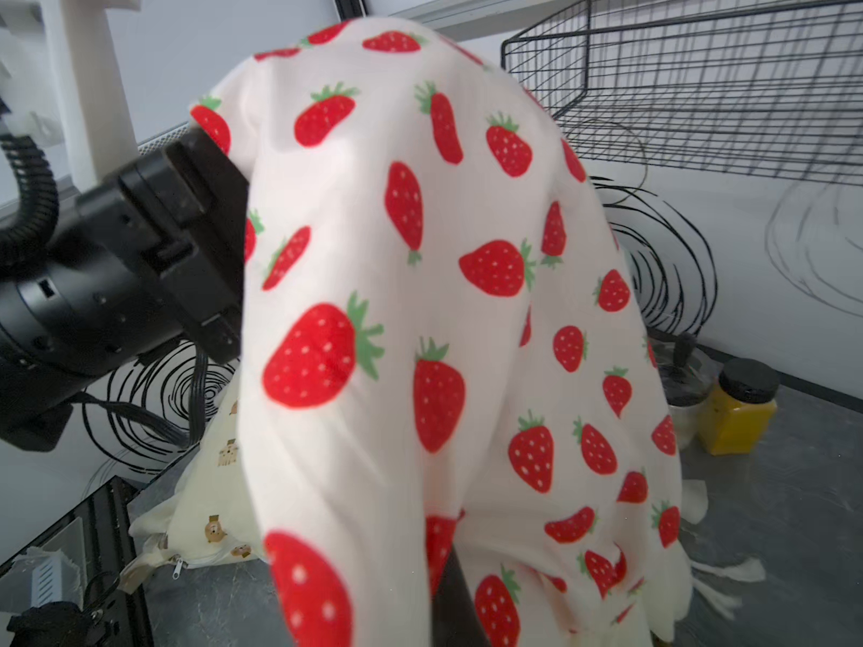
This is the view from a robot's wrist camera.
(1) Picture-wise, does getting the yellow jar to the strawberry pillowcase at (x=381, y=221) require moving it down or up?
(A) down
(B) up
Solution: B
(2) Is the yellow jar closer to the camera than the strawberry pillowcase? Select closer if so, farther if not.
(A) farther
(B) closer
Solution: A
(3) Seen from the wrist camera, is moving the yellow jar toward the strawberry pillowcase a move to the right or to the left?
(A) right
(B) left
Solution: B
